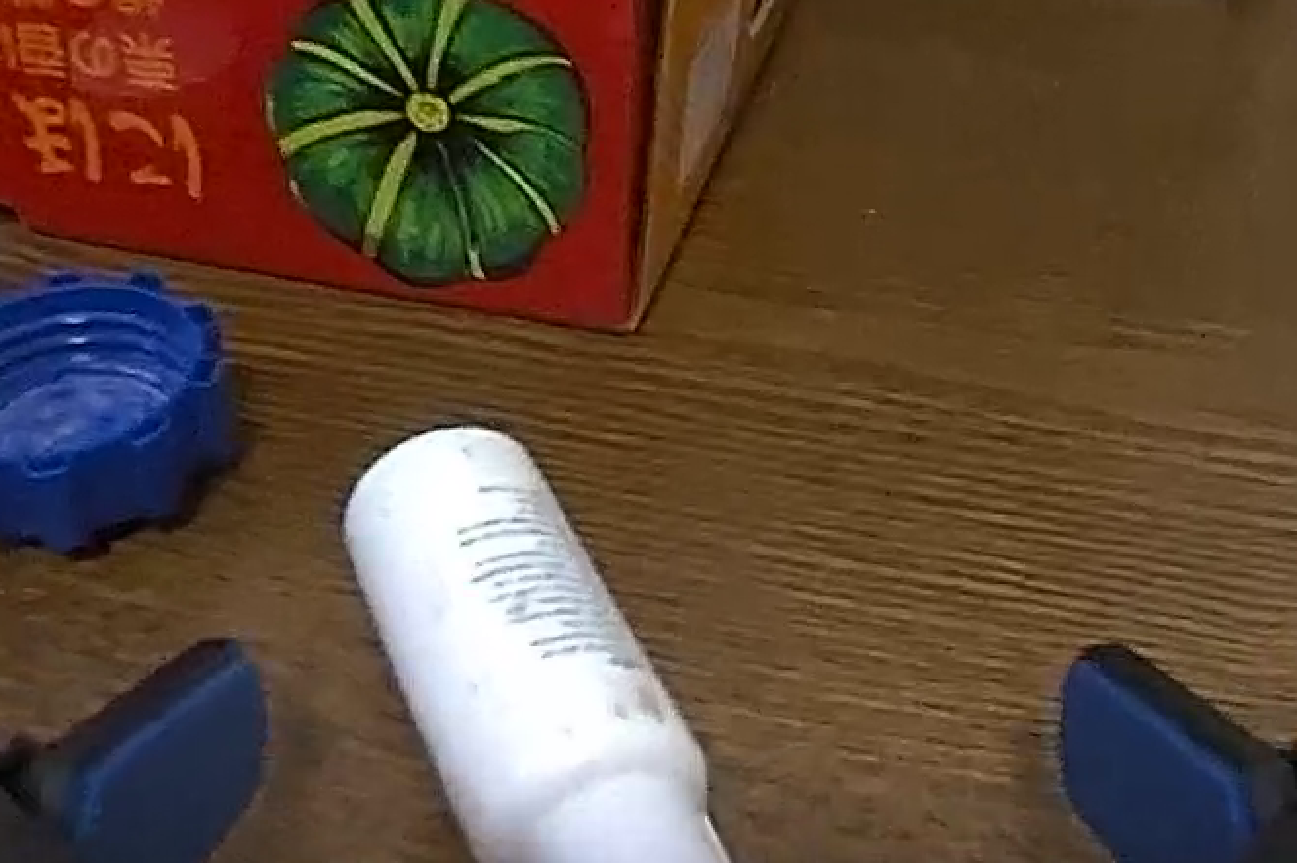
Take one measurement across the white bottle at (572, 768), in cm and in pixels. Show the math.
True size ≈ 2.7 cm
Edges: (460, 821), (680, 719)
Size in pixels = sqrt((680 - 460)^2 + (821 - 719)^2) = 242 px
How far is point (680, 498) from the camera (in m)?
0.228
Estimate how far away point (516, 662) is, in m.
0.159
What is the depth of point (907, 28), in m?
0.398
